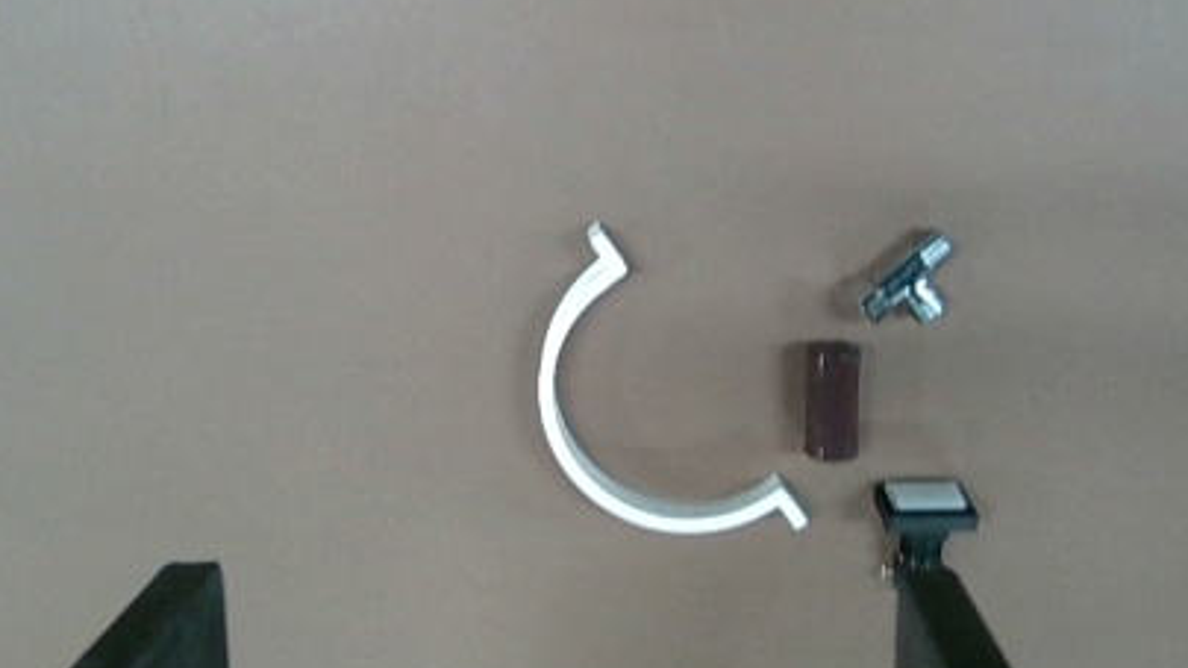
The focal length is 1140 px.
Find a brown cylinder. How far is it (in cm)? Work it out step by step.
Location: (830, 357)
Edges: (830, 460), (834, 343)
Apparent size = sqrt((834 - 830)^2 + (460 - 343)^2) = 117 px
Physical size ≈ 6.3 cm
Distance from the camera = focal length * physical size / apparent size = 1140 * 6.3 / 117 = 61.4 cm
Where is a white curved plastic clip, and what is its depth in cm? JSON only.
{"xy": [686, 519], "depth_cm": 62.1}
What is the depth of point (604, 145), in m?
0.611
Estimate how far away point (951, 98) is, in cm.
61.4
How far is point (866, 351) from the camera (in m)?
0.632
